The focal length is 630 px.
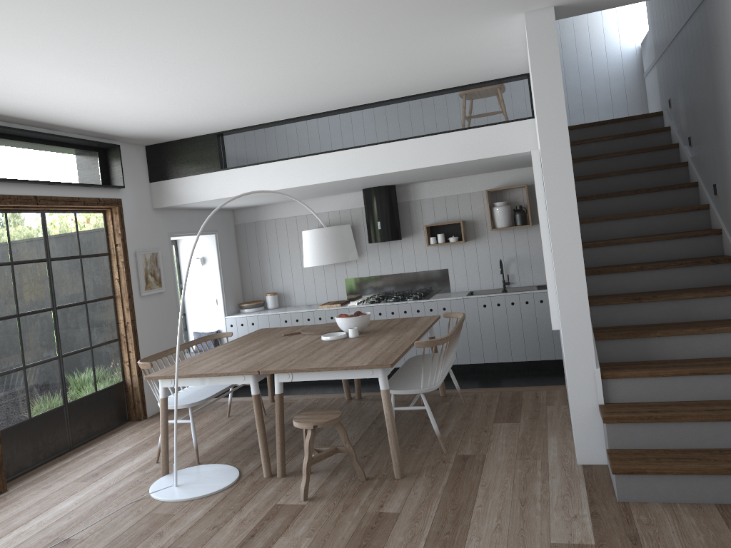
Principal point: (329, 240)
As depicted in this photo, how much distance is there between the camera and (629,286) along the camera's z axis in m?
4.58

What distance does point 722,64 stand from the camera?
13.8 feet

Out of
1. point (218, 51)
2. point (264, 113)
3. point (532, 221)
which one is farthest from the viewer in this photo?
point (532, 221)

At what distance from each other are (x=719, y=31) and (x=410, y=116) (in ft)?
8.56

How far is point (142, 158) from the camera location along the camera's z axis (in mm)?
6841

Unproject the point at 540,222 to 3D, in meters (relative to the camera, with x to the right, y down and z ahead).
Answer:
(1.42, -0.12, 4.25)

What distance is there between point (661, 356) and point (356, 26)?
9.32 feet

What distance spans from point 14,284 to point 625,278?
479 centimetres

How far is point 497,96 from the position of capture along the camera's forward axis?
19.0ft

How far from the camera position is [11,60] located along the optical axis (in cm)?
368

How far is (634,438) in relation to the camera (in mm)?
3600

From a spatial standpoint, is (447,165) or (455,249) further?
(455,249)

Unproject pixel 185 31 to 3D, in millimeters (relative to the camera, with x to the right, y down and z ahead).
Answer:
(-814, -1175, 3553)

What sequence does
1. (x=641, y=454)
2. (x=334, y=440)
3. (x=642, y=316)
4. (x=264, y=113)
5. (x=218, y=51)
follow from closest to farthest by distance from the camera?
1. (x=641, y=454)
2. (x=218, y=51)
3. (x=642, y=316)
4. (x=334, y=440)
5. (x=264, y=113)

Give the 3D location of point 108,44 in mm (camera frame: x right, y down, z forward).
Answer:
(-1268, -1120, 3609)

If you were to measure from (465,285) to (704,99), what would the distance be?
3593mm

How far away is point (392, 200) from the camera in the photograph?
767 centimetres

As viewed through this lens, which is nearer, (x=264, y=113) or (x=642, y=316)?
(x=642, y=316)

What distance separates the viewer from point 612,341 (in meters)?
4.12

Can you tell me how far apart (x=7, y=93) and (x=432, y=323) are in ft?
12.4

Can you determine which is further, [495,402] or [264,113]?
[264,113]

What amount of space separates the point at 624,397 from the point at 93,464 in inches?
158

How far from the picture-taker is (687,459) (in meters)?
3.37
